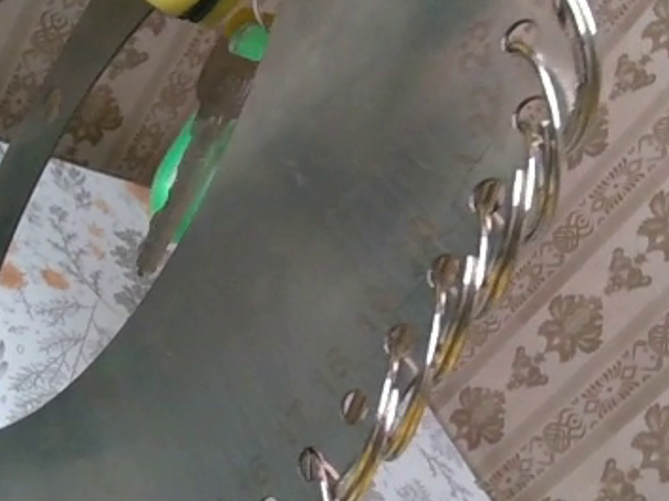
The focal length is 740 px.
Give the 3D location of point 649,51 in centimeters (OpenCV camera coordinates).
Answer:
(30.5, -19.2, 73.3)

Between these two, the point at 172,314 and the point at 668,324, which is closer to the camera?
the point at 172,314

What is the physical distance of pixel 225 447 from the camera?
0.103 m

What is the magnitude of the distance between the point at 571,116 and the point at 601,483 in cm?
66.4

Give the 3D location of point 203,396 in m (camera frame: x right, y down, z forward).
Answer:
(-0.019, 0.022, 0.108)

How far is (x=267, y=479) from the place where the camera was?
0.096 m

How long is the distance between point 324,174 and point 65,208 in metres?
0.579

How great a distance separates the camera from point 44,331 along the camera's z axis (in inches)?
19.51

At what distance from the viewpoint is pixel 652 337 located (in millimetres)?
664

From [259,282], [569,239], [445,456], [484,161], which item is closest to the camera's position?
[484,161]

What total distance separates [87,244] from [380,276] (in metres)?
0.560

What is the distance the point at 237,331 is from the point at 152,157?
29.99 inches

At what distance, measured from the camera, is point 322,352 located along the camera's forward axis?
0.311 ft

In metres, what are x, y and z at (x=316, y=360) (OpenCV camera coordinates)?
(-0.002, 0.014, 0.095)

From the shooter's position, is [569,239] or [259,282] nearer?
[259,282]

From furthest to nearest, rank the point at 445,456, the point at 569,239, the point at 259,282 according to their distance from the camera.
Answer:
the point at 569,239 > the point at 445,456 > the point at 259,282

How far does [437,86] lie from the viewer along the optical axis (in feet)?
0.299

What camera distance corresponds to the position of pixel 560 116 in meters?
0.079

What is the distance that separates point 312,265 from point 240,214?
0.70 inches

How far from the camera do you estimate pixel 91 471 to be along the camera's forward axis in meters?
0.122

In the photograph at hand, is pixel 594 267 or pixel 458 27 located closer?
pixel 458 27

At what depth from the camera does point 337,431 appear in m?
0.090
